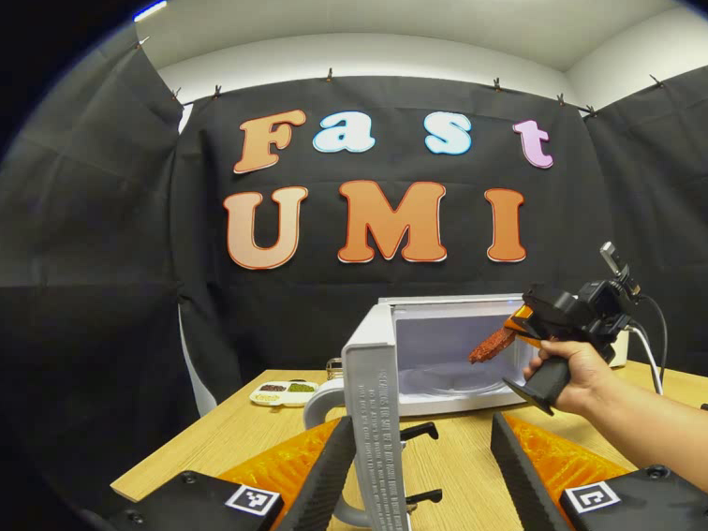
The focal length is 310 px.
How much farther than the swung-out door at 377,448 is the wooden table at 454,476 from the camera (m)? -> 0.125 m.
How much farther than the surface at 320,418 is the surface at 320,227 from the camera (m)? -> 0.833 m.
Camera-to-surface at 587,201 range (m)? -> 0.985 m.
what depth is the surface at 204,311 at
Answer in m. -> 1.003 m.
What's the camera depth reading for the surface at 326,224 (m)? -> 1.002 m.
Find the distance between the surface at 340,170 and the camera. Answer in m. -> 1.034 m.
Please give distance of the wooden table at 454,476 from the swung-out door at 377,448. Answer in m. -> 0.242 m.
How far is the surface at 446,166 from me, looking through this camera (m)? -> 1.035 m.
